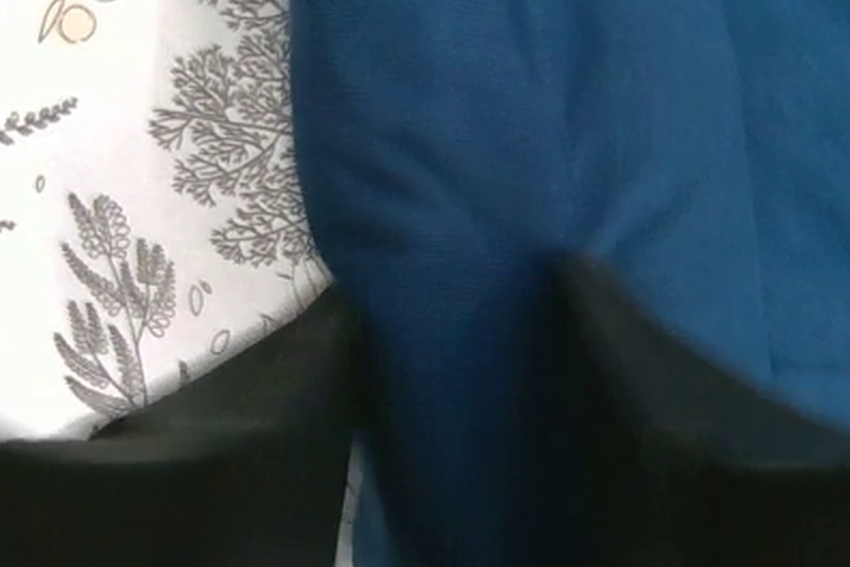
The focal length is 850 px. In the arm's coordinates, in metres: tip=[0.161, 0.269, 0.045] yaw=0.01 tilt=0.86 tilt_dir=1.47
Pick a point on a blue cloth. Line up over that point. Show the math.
Blue cloth: pixel (629, 13)
Spot straight below the gripper: (471, 272)
Gap right in the picture ≈ 0.026 m
Gap up in the picture ≈ 0.044 m
Picture right, in the arm's axes = (cos(yaw), sin(yaw)) = (cos(0.01), sin(0.01)) = (1.000, 0.010)
Picture up, in the arm's axes = (-sin(yaw), cos(yaw)) = (-0.010, 1.000)
Move = gap right * picture right + gap up * picture up = 0.026 * (1.000, 0.010) + 0.044 * (-0.010, 1.000) = (0.026, 0.044) m
Target = tip + move = (0.161, 0.269) + (0.026, 0.044) = (0.187, 0.313) m
Distance to move = sqrt(0.026^2 + 0.044^2) = 0.051 m
Lined up to begin with (within 0.02 m)? 0.051 >= 0.02, so no
